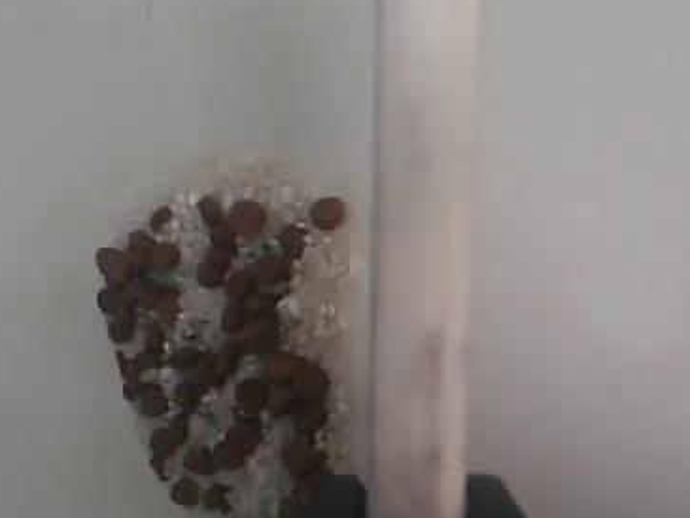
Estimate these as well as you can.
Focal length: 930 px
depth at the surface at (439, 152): 8.3 cm
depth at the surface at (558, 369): 16.3 cm
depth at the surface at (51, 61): 29.1 cm
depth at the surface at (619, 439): 15.4 cm
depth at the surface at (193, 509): 24.5 cm
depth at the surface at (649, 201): 15.0 cm
